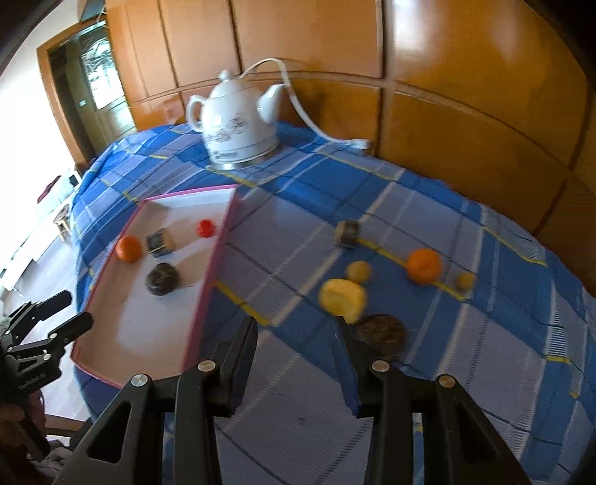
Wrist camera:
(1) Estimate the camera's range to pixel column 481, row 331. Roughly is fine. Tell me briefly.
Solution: About 19cm.
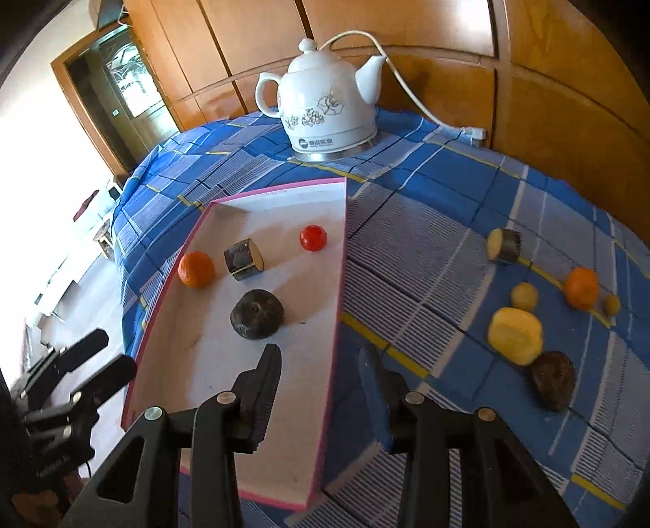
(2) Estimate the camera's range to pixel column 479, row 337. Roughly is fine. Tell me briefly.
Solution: About 17cm.
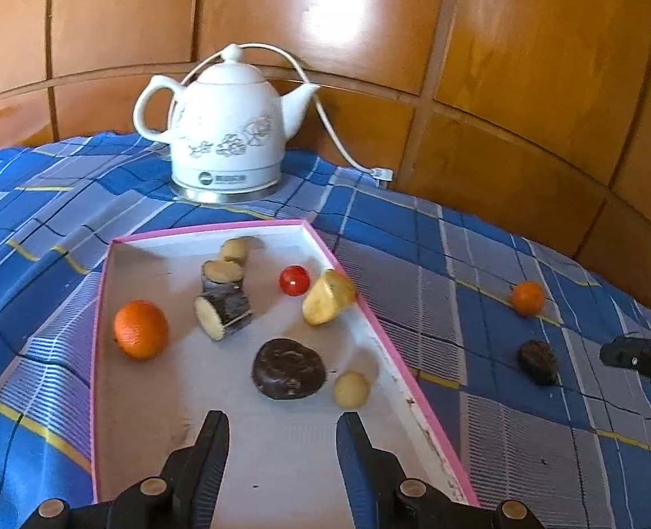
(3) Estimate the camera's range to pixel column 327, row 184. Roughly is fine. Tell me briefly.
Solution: About 53cm.
